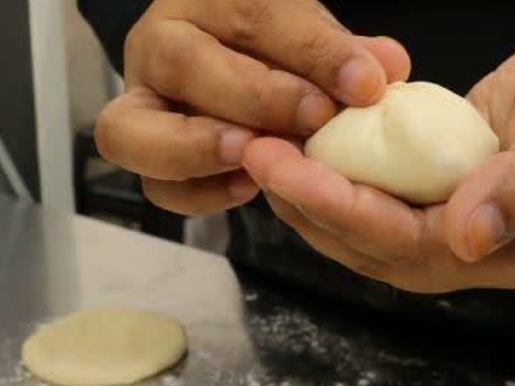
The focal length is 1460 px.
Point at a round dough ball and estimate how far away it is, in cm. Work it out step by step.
Pixel: (407, 143)
Edge pixels: (305, 147), (497, 138)
Size in the image = sqrt((497 - 305)^2 + (147 - 138)^2) = 192 px
True size: about 7.0 cm
Distance = focal length * true size / size in the image = 1460 * 7.0 / 192 = 53.2 cm
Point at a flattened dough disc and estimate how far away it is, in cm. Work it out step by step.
Pixel: (104, 347)
Edge pixels: (22, 357), (184, 339)
Size in the image = sqrt((184 - 22)^2 + (357 - 339)^2) = 163 px
True size: about 7.0 cm
Distance = focal length * true size / size in the image = 1460 * 7.0 / 163 = 62.7 cm
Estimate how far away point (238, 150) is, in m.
0.537
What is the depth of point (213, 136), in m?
0.542
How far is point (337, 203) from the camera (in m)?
0.479
